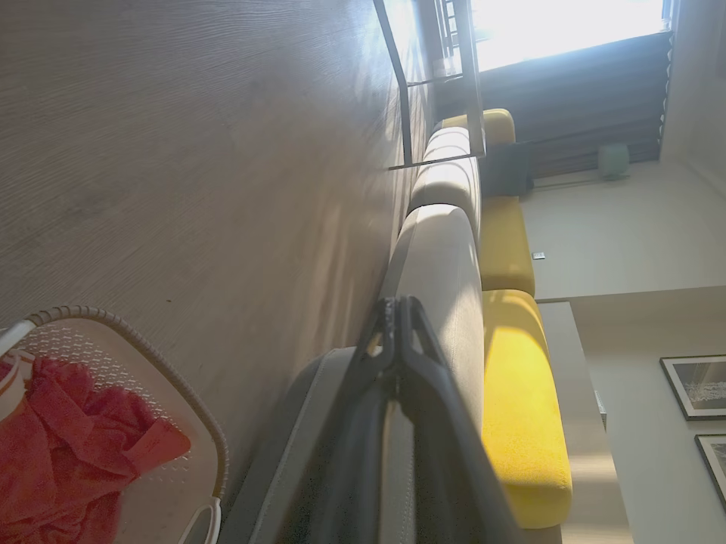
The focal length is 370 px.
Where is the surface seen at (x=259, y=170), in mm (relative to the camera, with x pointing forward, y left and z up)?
(868, 233, 233)

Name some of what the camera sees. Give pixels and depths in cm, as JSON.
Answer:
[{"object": "basket", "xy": [122, 336], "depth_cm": 38.5}]

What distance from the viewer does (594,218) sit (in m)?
3.371

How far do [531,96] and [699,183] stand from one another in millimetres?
1997

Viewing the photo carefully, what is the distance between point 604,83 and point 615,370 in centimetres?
291.9

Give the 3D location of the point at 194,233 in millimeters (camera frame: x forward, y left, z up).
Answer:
(674, 289, 68)

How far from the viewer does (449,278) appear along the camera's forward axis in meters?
1.356

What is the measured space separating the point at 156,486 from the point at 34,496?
0.137 meters

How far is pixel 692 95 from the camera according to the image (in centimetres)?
325.7

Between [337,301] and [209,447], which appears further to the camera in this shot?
[337,301]

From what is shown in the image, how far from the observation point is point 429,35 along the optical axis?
10.660 ft

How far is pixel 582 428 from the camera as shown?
183.1 cm

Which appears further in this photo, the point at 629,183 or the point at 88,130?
the point at 629,183

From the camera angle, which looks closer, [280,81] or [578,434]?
[280,81]

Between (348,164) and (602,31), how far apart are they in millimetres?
3686

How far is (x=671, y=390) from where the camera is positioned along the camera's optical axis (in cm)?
225.4

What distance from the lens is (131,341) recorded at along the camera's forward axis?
1.287ft

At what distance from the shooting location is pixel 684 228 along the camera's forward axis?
292.8 centimetres
